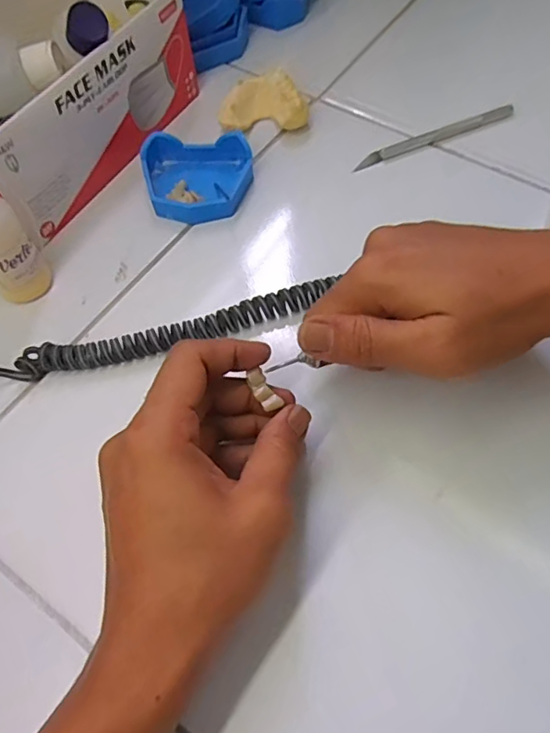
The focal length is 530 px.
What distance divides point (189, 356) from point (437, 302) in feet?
0.382

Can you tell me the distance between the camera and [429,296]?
0.805 feet

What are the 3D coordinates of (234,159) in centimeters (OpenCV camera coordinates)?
(-3.0, -15.6, 40.2)

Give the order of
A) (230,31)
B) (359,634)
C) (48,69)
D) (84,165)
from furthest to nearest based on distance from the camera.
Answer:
(230,31) → (84,165) → (48,69) → (359,634)

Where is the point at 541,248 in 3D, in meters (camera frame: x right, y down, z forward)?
(0.127, -0.056, 0.255)

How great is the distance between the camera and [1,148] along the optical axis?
1.045 ft

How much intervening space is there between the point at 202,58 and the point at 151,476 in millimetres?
387

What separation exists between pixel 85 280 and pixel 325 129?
224 mm

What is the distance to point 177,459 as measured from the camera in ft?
0.731

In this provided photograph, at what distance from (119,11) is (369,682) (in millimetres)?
493

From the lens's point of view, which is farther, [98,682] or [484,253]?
[484,253]

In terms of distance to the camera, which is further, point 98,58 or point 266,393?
point 98,58

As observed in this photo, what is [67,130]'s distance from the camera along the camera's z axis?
352mm

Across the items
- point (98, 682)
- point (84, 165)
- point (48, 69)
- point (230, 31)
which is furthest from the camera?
point (230, 31)

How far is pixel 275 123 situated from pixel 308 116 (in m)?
0.028

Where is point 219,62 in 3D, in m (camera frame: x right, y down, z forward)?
(-0.048, -0.264, 0.463)

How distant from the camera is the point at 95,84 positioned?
0.354m

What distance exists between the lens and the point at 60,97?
33.7 centimetres

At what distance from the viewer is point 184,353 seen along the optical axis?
0.814ft

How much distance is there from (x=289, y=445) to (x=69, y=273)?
212mm

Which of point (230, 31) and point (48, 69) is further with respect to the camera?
point (230, 31)

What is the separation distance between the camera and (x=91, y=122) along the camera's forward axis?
36.5 centimetres

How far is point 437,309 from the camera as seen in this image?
243mm
